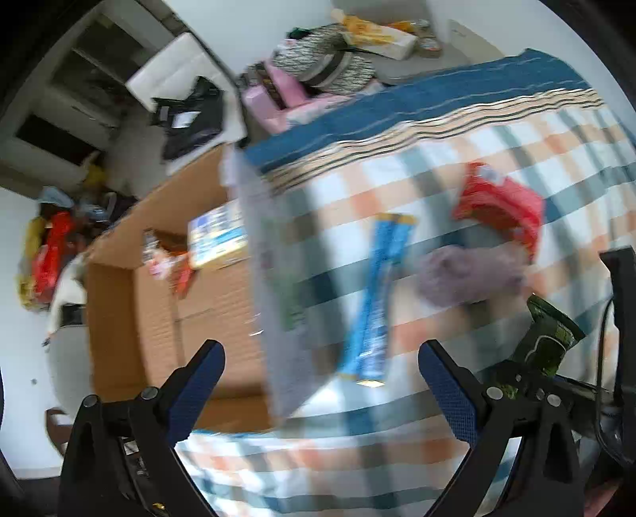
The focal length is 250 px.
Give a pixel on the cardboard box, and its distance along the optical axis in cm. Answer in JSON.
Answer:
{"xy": [159, 302], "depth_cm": 33.5}

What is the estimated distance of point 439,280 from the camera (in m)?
0.204

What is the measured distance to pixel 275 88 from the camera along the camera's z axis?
725 mm

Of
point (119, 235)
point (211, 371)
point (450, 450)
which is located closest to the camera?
point (211, 371)

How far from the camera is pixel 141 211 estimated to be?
9.47 inches

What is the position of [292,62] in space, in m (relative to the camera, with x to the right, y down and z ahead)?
(-0.095, -0.701, 0.603)

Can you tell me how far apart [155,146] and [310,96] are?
191.1 cm

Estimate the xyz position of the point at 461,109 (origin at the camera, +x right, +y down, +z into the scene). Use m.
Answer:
(0.185, -0.210, 0.230)

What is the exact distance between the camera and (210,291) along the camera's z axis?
0.303 m

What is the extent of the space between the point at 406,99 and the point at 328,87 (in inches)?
25.11

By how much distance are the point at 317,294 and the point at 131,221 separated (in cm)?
26.3

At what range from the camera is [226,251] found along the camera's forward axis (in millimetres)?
248

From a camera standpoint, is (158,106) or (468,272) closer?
(468,272)

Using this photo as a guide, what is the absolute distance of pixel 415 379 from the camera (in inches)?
8.23

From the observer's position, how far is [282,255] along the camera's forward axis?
24.3cm

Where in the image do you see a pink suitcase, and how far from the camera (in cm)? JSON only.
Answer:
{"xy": [268, 102], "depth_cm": 76.8}

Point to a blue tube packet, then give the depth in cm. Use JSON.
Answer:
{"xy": [378, 298], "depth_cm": 23.4}

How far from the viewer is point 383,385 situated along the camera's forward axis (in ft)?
0.713

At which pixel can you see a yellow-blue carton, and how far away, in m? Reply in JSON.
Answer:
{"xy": [217, 239], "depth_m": 0.254}

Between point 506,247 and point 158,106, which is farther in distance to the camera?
point 158,106

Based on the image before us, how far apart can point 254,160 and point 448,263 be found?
28.9 cm
